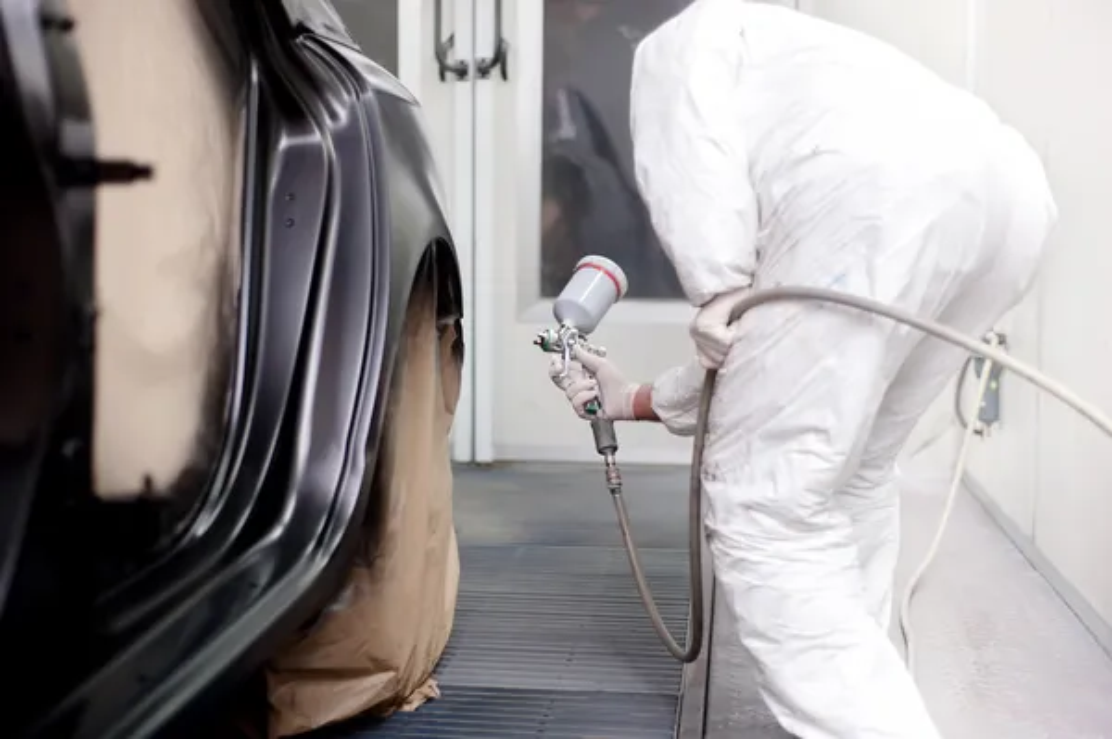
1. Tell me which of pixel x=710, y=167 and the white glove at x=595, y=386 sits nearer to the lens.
pixel x=710, y=167
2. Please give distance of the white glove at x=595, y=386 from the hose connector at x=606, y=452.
0.12 metres
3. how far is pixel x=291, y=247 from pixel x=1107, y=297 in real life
1.56 metres
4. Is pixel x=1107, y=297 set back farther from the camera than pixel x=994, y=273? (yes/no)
yes
